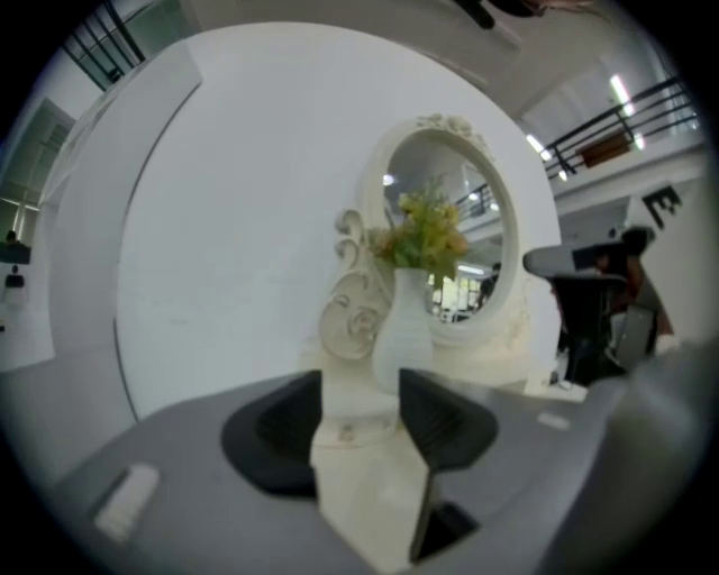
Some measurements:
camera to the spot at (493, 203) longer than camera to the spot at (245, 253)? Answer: yes
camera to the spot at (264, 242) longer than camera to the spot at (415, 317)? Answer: yes
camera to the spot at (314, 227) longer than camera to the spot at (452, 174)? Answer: no
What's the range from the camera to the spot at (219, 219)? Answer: 31.6cm
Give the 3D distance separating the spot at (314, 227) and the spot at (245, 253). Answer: 16.4cm
